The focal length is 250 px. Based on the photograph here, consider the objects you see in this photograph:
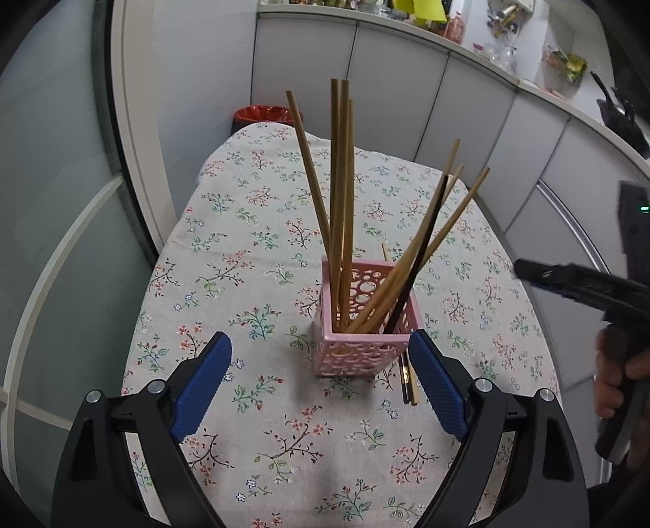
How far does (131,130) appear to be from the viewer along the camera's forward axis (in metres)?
0.185

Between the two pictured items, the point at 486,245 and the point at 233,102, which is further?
the point at 233,102

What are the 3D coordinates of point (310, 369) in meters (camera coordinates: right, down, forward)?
(-0.009, 0.103, 0.241)

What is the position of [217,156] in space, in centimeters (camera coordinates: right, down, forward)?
(-19.7, -21.7, 42.0)

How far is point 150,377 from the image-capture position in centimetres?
19.7

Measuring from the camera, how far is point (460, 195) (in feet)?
1.759

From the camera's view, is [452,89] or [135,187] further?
[452,89]

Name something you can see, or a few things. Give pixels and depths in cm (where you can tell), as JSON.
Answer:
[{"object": "cluttered counter", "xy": [455, 31]}, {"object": "pink perforated holder", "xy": [365, 320], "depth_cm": 21.8}, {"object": "red bin", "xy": [262, 115]}]

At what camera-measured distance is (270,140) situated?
0.503 m

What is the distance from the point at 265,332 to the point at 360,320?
10.7 cm

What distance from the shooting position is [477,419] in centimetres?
5.3

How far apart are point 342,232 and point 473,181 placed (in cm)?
134.4

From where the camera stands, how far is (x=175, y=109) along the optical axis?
41.4 centimetres

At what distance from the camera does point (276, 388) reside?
0.731 feet

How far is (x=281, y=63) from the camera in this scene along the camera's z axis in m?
0.769

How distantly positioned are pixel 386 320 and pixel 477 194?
1.279 m

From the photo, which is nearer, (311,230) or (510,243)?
(311,230)

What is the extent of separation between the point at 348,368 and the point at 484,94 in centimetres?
126.7
